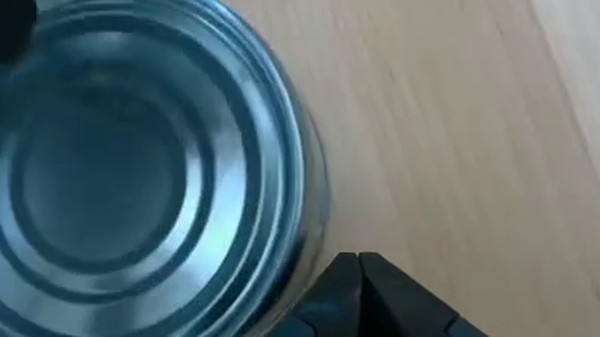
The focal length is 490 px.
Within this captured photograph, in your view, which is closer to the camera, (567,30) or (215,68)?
(215,68)

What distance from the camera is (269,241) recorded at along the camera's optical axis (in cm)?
8.5

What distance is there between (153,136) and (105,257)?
2.4cm

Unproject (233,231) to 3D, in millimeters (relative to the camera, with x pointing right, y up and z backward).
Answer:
(-12, -11, -86)

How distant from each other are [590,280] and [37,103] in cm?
12.4

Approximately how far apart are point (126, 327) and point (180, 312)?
10 millimetres

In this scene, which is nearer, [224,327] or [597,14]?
[224,327]

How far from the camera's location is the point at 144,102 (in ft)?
0.30

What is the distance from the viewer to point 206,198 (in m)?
0.09

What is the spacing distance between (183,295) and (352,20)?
8.0 cm

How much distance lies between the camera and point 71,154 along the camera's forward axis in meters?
0.09

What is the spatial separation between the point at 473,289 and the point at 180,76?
80mm

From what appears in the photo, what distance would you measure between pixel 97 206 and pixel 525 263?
9.4 cm

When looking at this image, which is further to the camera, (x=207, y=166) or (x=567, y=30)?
(x=567, y=30)

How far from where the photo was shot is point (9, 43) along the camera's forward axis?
0.219 ft

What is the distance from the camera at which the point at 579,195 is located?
4.43 inches

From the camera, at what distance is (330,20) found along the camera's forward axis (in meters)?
0.13

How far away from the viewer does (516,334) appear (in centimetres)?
11.0

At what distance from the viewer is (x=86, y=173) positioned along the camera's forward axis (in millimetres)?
92

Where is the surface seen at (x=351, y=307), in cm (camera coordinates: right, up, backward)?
(0.8, -2.2, -7.6)

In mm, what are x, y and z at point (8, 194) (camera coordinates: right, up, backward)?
(-55, -5, -92)
